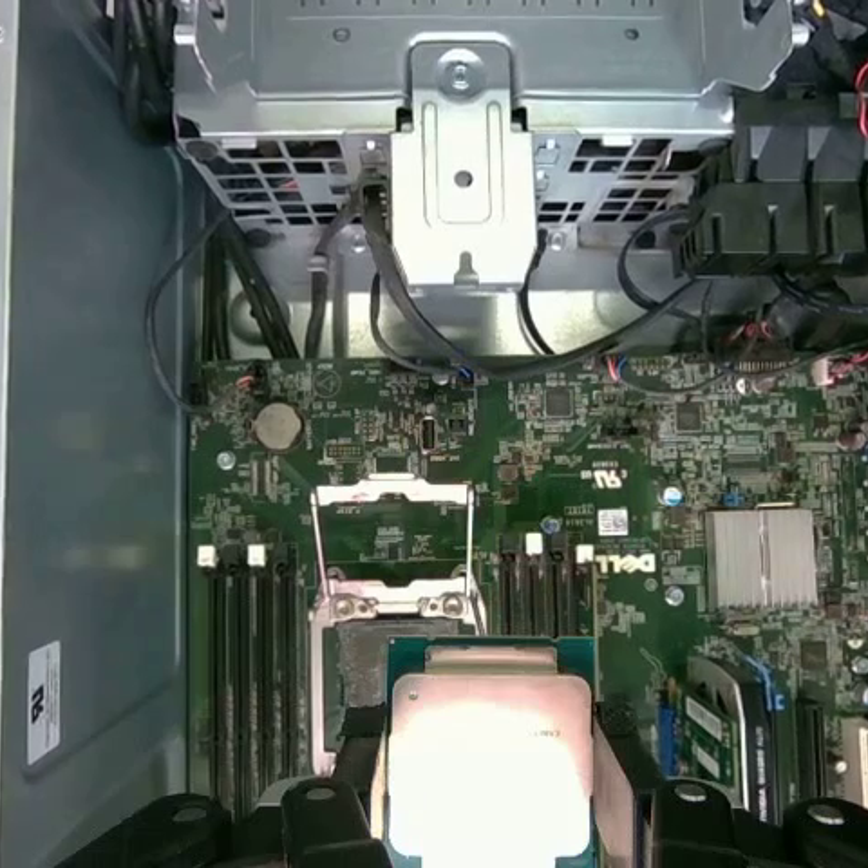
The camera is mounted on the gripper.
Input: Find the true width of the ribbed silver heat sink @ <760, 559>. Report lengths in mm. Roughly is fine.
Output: 47
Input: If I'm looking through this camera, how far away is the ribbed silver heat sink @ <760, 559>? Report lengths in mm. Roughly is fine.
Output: 305
